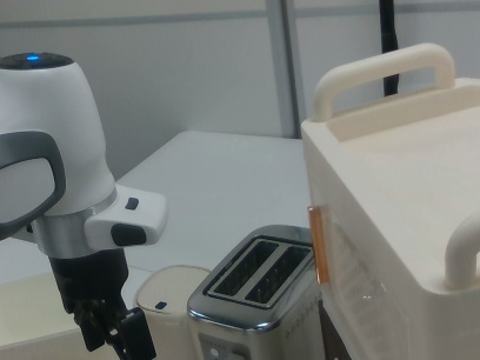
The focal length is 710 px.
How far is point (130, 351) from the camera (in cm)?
70.1
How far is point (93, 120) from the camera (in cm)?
62.5
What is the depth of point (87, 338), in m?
0.813
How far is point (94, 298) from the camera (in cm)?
70.0
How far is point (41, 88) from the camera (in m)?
0.584
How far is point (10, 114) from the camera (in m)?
0.577
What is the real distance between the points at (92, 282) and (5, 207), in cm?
14.5
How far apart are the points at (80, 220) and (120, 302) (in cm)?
10.8
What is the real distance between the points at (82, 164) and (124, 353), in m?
0.206
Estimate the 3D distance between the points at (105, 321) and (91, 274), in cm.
6.4
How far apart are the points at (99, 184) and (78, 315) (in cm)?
18.3
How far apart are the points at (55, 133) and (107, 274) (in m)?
0.156
